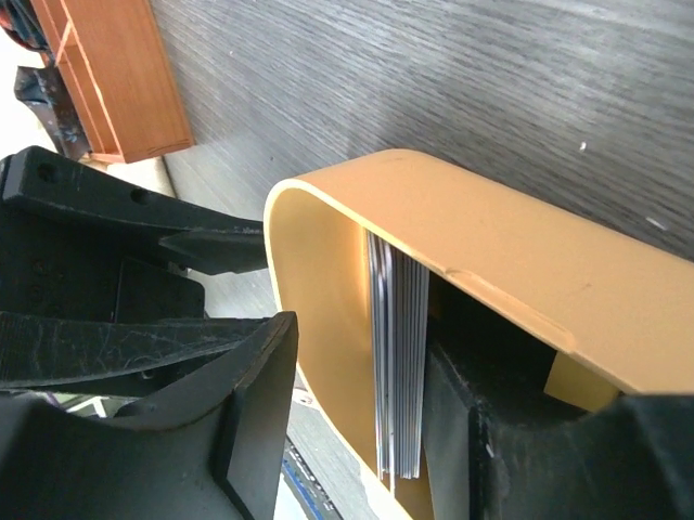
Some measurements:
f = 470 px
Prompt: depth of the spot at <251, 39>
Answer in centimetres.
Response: 20.7 cm

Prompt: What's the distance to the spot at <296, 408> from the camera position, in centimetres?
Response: 38.3 cm

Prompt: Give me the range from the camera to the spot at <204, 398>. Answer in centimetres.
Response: 8.0 cm

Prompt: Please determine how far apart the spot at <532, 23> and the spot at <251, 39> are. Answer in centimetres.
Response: 14.4 cm

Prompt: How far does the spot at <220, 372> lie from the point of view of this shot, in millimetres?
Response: 94 mm

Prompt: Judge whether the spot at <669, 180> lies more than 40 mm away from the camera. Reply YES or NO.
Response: YES

